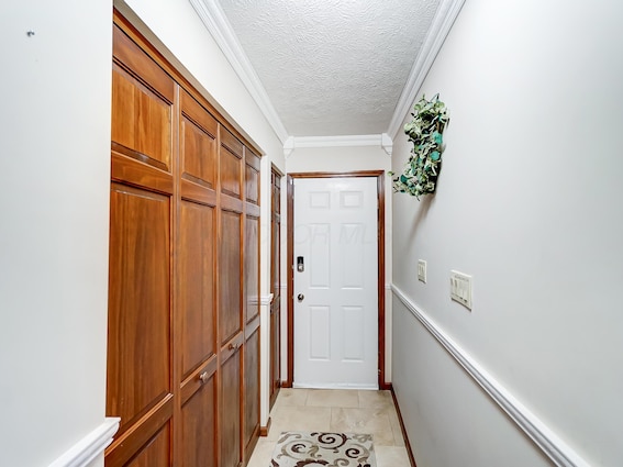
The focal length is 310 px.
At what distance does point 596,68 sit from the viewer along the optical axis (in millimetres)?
544

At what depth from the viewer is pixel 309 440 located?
7.35 ft

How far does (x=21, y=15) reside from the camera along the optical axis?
533mm

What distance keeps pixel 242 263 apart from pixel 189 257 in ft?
2.19

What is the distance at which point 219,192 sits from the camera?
1.54 metres

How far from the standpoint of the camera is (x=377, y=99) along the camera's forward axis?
218 centimetres

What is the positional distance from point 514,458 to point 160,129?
55.3 inches

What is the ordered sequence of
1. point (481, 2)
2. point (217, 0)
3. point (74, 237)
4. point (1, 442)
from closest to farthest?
point (1, 442)
point (74, 237)
point (481, 2)
point (217, 0)

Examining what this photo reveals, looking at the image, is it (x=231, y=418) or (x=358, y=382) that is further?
(x=358, y=382)

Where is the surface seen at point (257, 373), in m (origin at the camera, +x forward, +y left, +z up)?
(2.26, 0.38, -1.00)

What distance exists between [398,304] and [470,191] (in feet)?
5.68

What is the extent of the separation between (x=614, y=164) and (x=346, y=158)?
2601 mm

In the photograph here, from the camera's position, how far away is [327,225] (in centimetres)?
307

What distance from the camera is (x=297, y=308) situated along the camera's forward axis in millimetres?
3110

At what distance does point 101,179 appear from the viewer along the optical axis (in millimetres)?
706

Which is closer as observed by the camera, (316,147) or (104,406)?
(104,406)

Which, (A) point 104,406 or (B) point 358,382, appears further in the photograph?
(B) point 358,382

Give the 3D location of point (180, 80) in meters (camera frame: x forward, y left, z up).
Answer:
(1.17, 0.48, 0.56)

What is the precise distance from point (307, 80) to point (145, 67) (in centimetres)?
116

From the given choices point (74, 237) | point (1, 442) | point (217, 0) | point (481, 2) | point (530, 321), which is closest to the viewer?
point (1, 442)

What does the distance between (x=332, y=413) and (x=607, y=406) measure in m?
2.39

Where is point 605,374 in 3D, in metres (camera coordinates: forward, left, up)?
(0.53, -0.51, -0.24)

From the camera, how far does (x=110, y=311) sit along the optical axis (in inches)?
32.1
